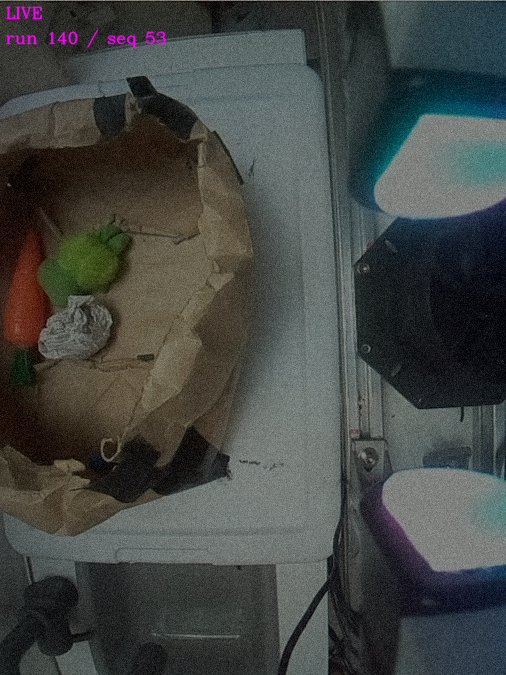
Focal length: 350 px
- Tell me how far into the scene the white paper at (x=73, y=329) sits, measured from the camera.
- ~25.1 centimetres
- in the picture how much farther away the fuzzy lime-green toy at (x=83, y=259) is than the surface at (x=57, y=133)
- ~7.7 centimetres
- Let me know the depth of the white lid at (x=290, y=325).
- ~27.4 centimetres
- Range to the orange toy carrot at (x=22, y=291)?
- ~26.5 centimetres
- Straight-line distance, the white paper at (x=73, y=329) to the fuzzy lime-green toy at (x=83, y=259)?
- ~5.2 centimetres
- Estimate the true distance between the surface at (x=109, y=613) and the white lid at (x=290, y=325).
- ~35.0 centimetres
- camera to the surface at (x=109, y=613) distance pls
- ~33.9 centimetres
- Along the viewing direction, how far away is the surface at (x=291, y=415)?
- ~27.6 centimetres
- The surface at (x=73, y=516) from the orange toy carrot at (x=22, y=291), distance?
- ~18.0 centimetres
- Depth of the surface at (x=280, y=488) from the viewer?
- ~27.9 centimetres
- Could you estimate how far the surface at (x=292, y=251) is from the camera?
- ~27.3 centimetres
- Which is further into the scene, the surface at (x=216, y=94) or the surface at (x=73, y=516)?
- The surface at (x=216, y=94)
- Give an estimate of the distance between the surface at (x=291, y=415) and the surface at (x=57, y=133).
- ~23.8 centimetres
